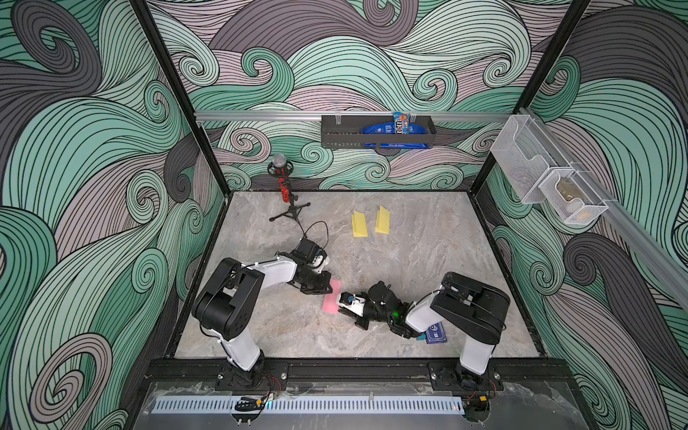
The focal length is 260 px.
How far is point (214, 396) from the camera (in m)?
0.721
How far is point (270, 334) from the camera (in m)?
0.826
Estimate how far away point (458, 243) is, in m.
1.057
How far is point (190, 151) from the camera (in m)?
0.983
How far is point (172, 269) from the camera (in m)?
0.877
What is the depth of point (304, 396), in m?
0.718
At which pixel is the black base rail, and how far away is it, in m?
(155, 374), 0.760 m
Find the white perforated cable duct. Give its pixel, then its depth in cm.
(163, 405), 70.5 cm
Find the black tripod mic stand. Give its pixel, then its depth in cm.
(283, 168), 97.7 cm
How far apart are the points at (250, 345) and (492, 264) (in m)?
0.885
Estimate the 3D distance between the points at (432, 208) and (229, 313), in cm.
95.5
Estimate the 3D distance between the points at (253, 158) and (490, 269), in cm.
105.2
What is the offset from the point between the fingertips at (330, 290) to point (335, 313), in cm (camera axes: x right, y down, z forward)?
1.8, 5.9, -5.3
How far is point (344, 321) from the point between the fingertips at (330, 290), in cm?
11.2
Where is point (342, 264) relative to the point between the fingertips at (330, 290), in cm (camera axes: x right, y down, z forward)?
4.3, -7.6, 7.3
